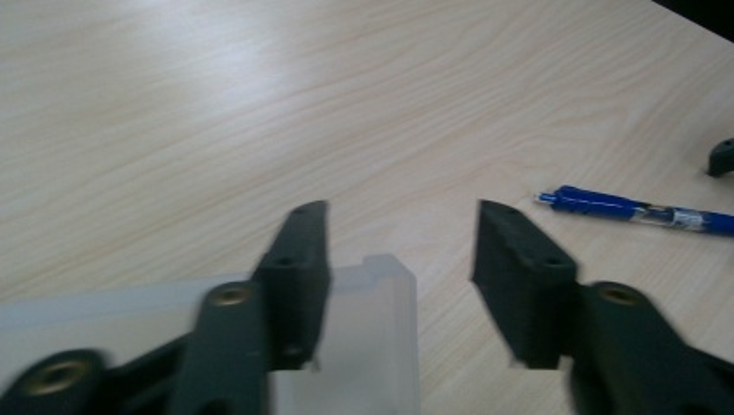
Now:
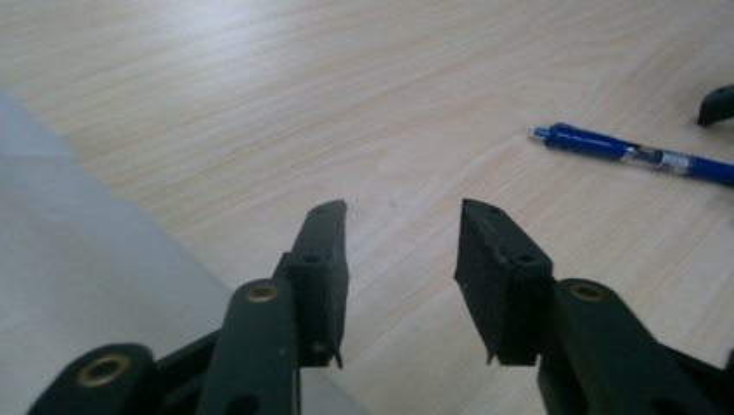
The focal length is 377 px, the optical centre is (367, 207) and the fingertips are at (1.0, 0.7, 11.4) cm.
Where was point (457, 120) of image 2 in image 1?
[462, 189]
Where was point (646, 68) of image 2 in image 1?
[649, 120]
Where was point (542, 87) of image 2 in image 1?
[545, 148]
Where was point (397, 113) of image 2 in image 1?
[401, 186]
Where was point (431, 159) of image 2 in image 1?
[438, 232]
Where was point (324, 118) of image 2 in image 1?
[331, 197]
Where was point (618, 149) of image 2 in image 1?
[627, 209]
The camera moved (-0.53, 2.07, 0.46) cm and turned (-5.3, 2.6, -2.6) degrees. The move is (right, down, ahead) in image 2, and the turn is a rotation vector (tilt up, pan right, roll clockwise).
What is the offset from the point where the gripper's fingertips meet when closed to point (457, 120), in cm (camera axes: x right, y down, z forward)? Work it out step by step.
Match in image 1: (462, 189)
Lens distortion: small
With the camera's turn undone = (462, 189) rotated by (5.3, -2.6, 2.6) degrees = (446, 158)
Parallax in y = 158 - 120 = 38 px
Pixels from centre = 158 - 207 = -49 px
Depth = (focal length · move down - pixels from centre · move ahead) / parallax = (377 · 2.07 - (-49) · 0.46) / 38 = (780.39 - (-22.54)) / 38 = 802.93 / 38 = 21.1 cm
Right of the camera = (x - centre x) · depth / focal length = (457 - 367) · 21.1 / 377 = 5.0 cm
Down from the camera = (y - centre y) · depth / focal length = (120 - 207) · 21.1 / 377 = -4.9 cm
Offset = (right, down, depth) - fingertips = (5.0, -4.9, 21.1) - (1.0, 0.7, 11.4) = (4.0, -5.6, 9.7) cm
Would the fingertips close on that exact spot? no
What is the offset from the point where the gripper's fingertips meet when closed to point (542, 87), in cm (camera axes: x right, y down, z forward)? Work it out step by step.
Match in image 1: (545, 148)
Lens distortion: small
With the camera's turn undone = (545, 148) rotated by (5.3, -2.6, 2.6) degrees = (531, 121)
Parallax in y = 121 - 87 = 34 px
Pixels from centre = 121 - 207 = -86 px
Depth = (focal length · move down - pixels from centre · move ahead) / parallax = (377 · 2.07 - (-86) · 0.46) / 34 = (780.39 - (-39.56)) / 34 = 819.95 / 34 = 24.1 cm
Right of the camera ≈ 11.3 cm
Down from the camera ≈ -7.8 cm
Offset = (right, down, depth) - fingertips = (11.3, -7.8, 24.1) - (1.0, 0.7, 11.4) = (10.3, -8.5, 12.7) cm
Would the fingertips close on that exact spot? no
